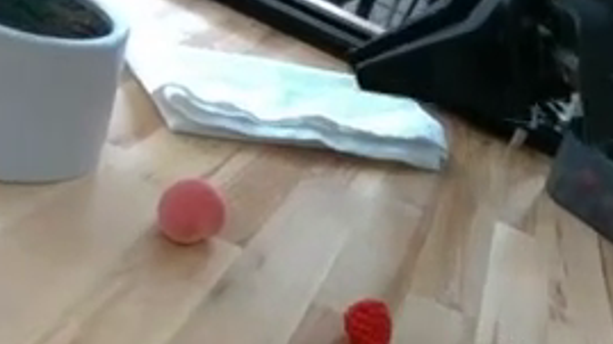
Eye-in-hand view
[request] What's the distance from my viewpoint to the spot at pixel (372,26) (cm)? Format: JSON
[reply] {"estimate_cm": 85.1}
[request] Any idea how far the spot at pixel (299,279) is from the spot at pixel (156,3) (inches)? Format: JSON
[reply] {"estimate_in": 15.5}
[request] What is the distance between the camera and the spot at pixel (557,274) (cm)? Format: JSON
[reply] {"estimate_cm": 49.1}
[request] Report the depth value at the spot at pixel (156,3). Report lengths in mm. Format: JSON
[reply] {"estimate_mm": 707}
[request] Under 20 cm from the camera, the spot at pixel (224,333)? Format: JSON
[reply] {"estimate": false}
